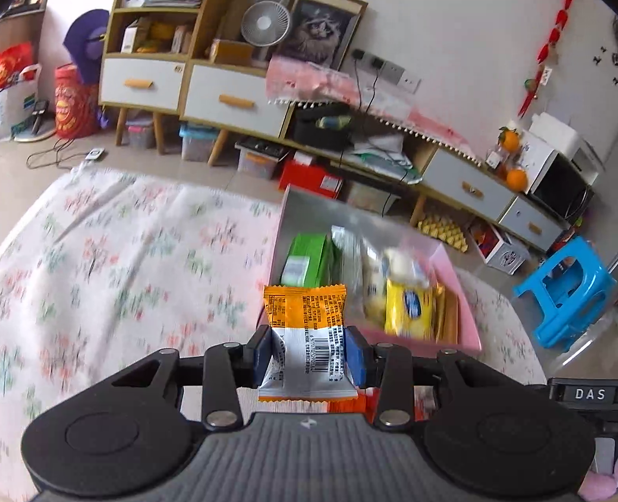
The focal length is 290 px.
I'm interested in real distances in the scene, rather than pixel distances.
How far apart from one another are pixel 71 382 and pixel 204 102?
972 millimetres

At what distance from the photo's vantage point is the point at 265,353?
0.403ft

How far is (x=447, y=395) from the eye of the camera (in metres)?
0.069

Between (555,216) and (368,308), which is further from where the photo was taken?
(555,216)

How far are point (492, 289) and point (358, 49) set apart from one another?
1.015m

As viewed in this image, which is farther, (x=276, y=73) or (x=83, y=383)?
(x=276, y=73)

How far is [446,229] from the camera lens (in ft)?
4.201

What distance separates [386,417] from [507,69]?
154.5cm

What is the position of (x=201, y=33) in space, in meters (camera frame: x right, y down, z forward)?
(-0.359, -0.743, 0.741)

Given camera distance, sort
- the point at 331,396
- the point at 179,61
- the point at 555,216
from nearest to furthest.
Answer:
the point at 331,396 → the point at 179,61 → the point at 555,216

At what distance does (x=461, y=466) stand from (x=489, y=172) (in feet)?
4.122

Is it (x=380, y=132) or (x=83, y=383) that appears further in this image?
(x=380, y=132)

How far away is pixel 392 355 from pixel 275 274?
175mm

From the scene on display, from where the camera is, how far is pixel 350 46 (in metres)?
0.969

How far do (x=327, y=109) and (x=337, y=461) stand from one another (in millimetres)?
989

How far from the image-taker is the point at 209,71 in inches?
31.77

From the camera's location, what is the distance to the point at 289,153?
1.059 meters

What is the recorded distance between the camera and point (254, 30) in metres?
0.812

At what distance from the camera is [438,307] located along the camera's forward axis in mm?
322

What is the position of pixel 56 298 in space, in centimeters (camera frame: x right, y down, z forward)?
(-23.4, 4.1, 19.4)

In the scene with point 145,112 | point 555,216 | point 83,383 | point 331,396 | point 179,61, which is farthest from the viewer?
point 555,216

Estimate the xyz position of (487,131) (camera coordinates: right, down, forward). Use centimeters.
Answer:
(86.5, -59.0, 115.1)

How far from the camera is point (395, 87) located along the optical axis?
42.61 inches
